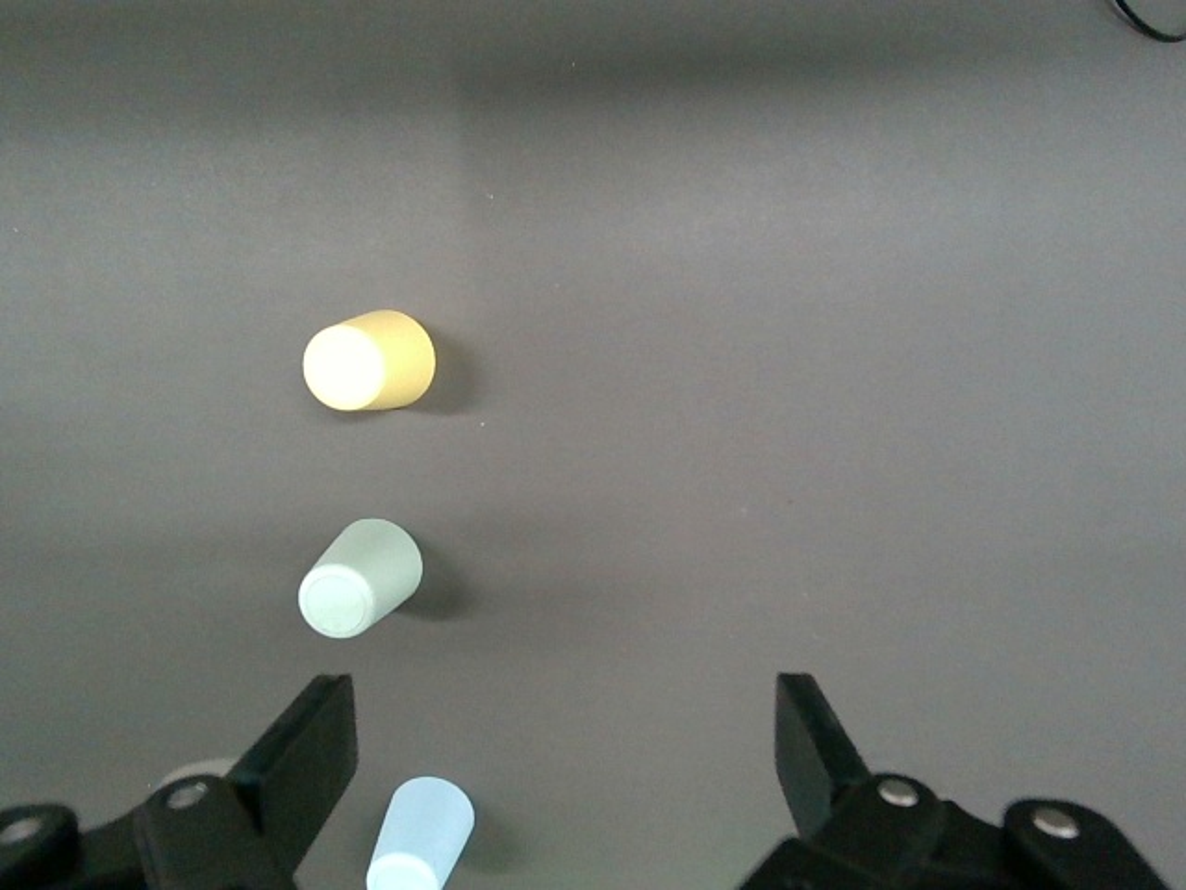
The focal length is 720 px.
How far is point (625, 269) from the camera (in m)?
0.538
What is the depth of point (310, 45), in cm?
51.7
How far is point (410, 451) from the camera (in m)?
0.573
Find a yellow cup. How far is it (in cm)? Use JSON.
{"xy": [373, 362], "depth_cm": 47.4}
